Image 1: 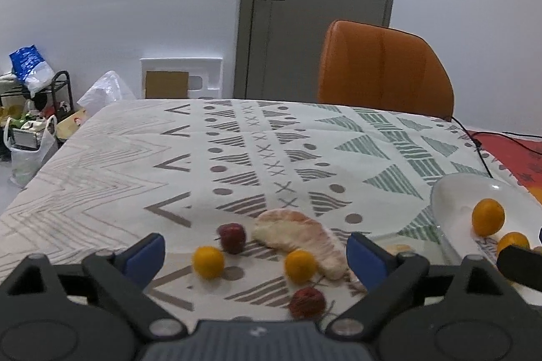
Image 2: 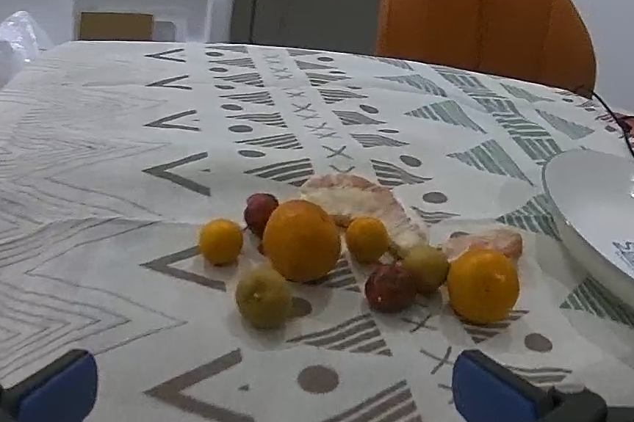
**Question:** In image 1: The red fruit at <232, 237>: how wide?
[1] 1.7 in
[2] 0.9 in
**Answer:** 2

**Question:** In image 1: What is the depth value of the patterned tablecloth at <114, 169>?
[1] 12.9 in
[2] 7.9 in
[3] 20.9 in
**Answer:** 1

